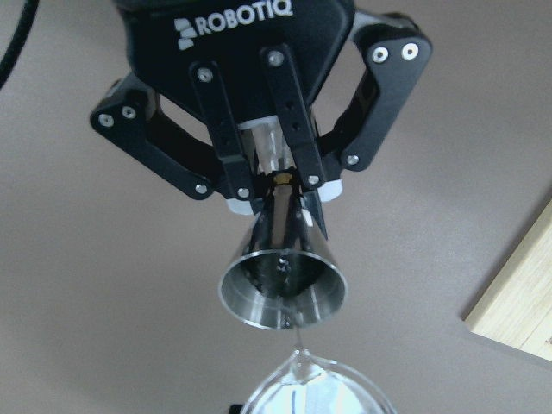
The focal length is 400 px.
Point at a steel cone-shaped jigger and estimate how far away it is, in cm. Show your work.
Position in the image: (282, 282)
Edge pixels: (261, 327), (318, 225)
Apparent size = √((318 - 261)² + (327 - 225)²) = 117 px
True size ≈ 5.3 cm
Distance from the camera = focal length × true size / apparent size = 400 × 5.3 / 117 = 18.1 cm
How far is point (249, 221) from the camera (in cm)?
38.1
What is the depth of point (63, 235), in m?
0.380
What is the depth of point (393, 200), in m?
0.379
